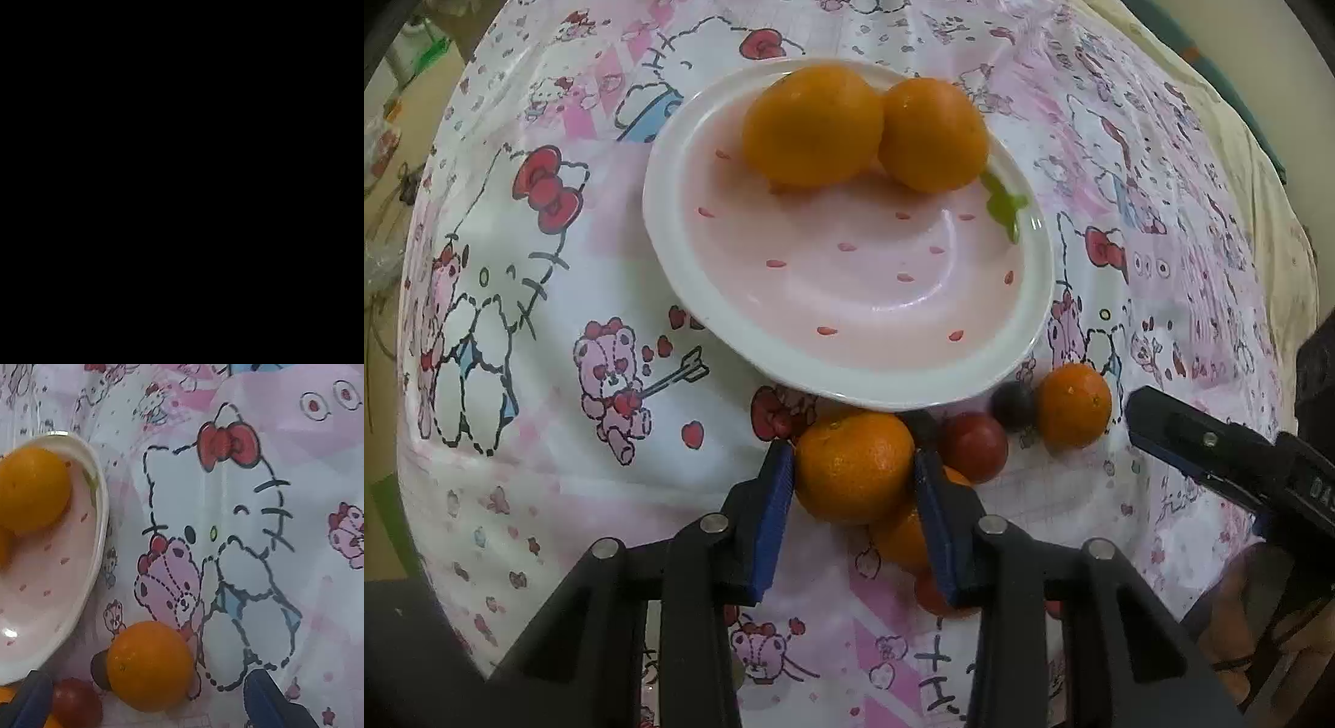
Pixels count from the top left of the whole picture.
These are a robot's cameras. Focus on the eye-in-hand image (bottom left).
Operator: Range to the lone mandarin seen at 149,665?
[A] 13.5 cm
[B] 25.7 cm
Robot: [A]
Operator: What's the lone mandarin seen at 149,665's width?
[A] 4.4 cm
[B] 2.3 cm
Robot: [A]
